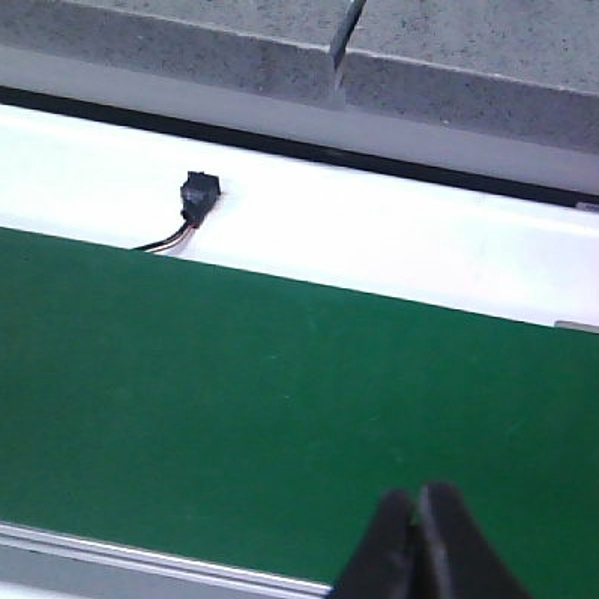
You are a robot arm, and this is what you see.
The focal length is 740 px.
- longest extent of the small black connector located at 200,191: 0.04 meters
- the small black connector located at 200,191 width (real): 0.02 meters
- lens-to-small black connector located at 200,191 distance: 0.49 meters
